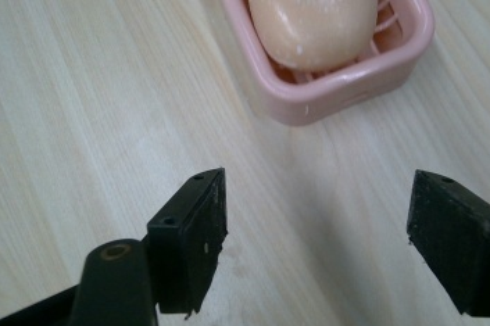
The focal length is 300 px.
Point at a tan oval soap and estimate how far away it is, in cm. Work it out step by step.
Location: (314, 31)
Edge pixels: (258, 35), (371, 35)
Apparent size = 371 − 258 = 113 px
True size ≈ 4.9 cm
Depth = focal length × true size ÷ apparent size = 300 × 4.9 ÷ 113 = 13.0 cm
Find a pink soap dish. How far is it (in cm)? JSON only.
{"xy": [296, 96], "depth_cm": 12.9}
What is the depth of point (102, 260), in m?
0.061
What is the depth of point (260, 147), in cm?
16.1
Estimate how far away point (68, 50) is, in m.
0.173
